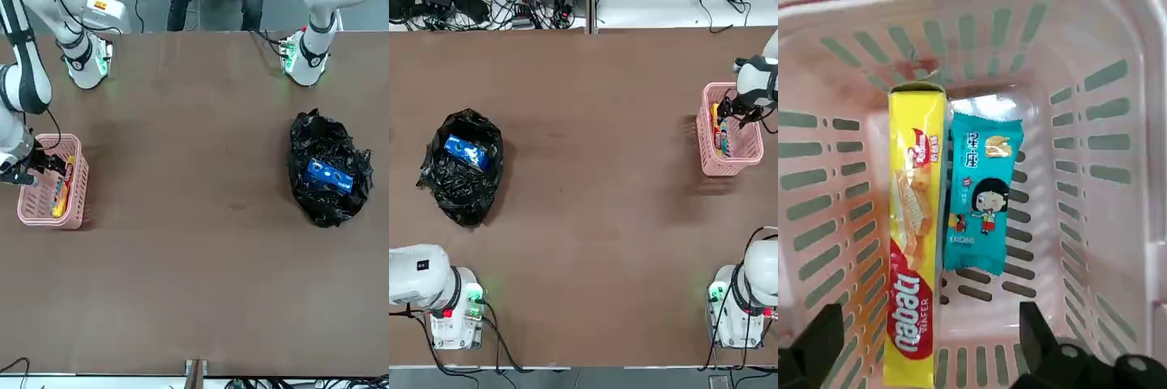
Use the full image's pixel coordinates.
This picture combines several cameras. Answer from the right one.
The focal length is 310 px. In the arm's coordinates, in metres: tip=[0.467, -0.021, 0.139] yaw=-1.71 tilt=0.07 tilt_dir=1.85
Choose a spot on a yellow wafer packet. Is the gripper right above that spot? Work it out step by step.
Yellow wafer packet: pixel (911, 267)
Spot straight below the gripper: (945, 260)
Offset right in the picture ≈ -0.019 m
Offset up in the picture ≈ 0.005 m, ignoring height (the point only appears below the landing spot because of the viewpoint)
Picture right, in the arm's axes = (cos(yaw), sin(yaw)) = (cos(-1.71), sin(-1.71)) = (-0.139, -0.990)
Picture up, in the arm's axes = (-sin(yaw), cos(yaw)) = (0.990, -0.139)
Move = offset right · picture right + offset up · picture up = -0.019 · (-0.139, -0.990) + 0.005 · (0.990, -0.139) = (0.008, 0.018) m
Target = tip + move = (0.467, -0.021) + (0.008, 0.018) = (0.475, -0.003) m
Length of the move = √(0.008² + 0.018²) = 0.01970 m
Lined up (within 0.02 m)? 0.01970 < 0.02, so yes
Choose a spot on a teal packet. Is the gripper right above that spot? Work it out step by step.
Teal packet: pixel (978, 207)
Spot straight below the gripper: (945, 260)
Offset right in the picture ≈ 0.023 m
Offset up in the picture ≈ 0.031 m
Picture right, in the arm's axes = (cos(yaw), sin(yaw)) = (cos(-1.71), sin(-1.71)) = (-0.139, -0.990)
Picture up, in the arm's axes = (-sin(yaw), cos(yaw)) = (0.990, -0.139)
Move = offset right · picture right + offset up · picture up = 0.023 · (-0.139, -0.990) + 0.031 · (0.990, -0.139) = (0.027, -0.027) m
Target = tip + move = (0.467, -0.021) + (0.027, -0.027) = (0.494, -0.048) m
Length of the move = √(0.027² + (-0.027)²) = 0.038 m
Lined up (within 0.02 m)? 0.038 ≥ 0.02, so no
